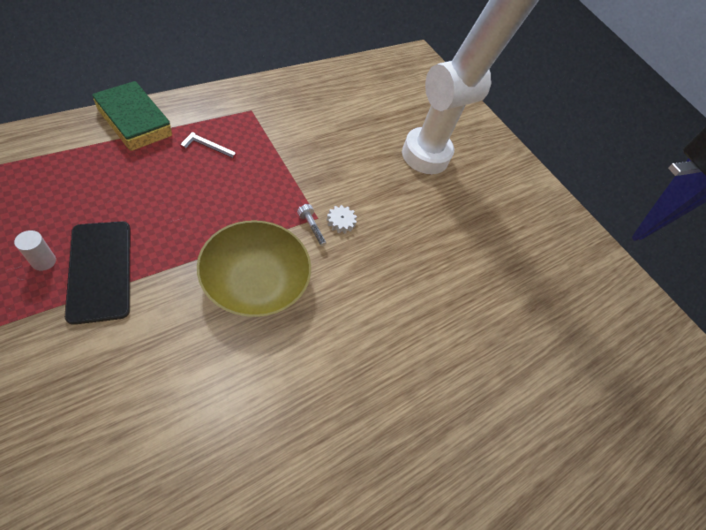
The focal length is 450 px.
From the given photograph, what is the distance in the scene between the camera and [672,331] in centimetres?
69.8

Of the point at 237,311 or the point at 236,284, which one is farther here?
the point at 236,284

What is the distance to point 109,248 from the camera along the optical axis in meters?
0.583

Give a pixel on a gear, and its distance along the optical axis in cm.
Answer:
(341,219), 67.4 cm

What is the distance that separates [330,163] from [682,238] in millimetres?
2018

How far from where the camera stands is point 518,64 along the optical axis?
2549mm

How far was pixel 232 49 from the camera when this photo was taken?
2145mm

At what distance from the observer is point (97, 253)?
576 millimetres

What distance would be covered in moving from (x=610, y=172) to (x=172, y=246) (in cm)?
222.5

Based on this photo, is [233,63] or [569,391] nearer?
[569,391]

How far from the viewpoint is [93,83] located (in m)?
1.865

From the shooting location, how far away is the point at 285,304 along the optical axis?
0.571m

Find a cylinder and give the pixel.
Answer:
(35, 250)

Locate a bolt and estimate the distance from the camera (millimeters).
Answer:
(307, 214), 662 millimeters

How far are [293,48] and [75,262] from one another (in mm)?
1990

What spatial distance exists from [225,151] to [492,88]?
2061mm

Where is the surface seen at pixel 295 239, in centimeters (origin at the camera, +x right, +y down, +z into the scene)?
(-7.9, -3.4, 61.5)

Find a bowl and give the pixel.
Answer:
(253, 268)

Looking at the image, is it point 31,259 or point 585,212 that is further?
point 585,212

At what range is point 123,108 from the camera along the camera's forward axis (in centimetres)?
68.4

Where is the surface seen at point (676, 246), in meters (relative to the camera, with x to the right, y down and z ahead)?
(1.443, -0.081, 2.016)
